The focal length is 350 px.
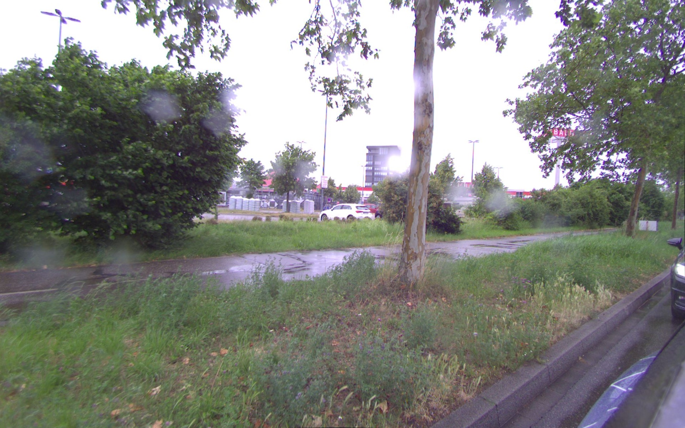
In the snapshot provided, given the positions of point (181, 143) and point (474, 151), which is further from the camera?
point (474, 151)

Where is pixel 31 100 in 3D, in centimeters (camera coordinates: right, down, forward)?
(-616, -212, 712)

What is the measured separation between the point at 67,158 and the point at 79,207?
274 cm

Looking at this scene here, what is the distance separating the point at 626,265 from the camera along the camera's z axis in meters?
7.45

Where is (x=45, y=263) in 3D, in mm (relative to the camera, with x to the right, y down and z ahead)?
(-6000, 1055, 7262)

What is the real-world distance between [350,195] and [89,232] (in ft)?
235

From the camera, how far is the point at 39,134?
25.4 feet

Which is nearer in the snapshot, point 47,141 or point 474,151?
point 47,141

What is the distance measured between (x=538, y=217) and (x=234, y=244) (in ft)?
78.7

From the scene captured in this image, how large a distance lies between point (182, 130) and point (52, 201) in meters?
3.65

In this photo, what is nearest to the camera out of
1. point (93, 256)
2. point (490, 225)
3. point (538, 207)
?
point (93, 256)

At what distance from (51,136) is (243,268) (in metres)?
4.89

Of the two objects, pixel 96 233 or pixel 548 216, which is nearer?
pixel 96 233

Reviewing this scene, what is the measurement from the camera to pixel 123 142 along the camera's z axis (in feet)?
30.3

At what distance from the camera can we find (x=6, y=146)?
7448 millimetres

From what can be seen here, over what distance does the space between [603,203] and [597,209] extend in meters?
0.79

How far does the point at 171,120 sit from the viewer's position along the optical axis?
923cm

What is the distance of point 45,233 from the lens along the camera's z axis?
9.14 m

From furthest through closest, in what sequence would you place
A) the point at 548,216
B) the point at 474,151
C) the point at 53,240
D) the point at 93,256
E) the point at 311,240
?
the point at 474,151, the point at 548,216, the point at 311,240, the point at 53,240, the point at 93,256

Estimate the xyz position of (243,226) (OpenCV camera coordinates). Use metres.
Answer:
(-4.19, 0.70, 15.77)

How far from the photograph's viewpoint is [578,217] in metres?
29.8

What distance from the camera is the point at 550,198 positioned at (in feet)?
94.8

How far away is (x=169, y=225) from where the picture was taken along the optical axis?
872 centimetres
